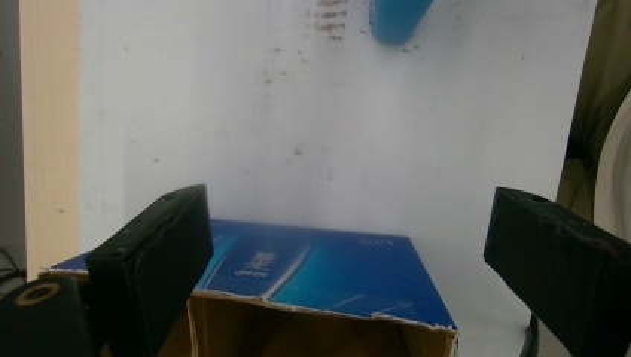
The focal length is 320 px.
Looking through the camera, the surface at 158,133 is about 34.3 centimeters away.
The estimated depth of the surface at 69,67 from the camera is 34.9 centimeters.
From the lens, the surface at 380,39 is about 30.9 centimeters away.
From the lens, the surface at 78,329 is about 5.1 centimeters away.
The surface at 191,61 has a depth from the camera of 33.0 centimeters.
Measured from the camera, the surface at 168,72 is 33.4 centimeters away.
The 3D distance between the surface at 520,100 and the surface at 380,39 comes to 14.5 centimeters.
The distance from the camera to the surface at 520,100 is 30.4 centimeters.
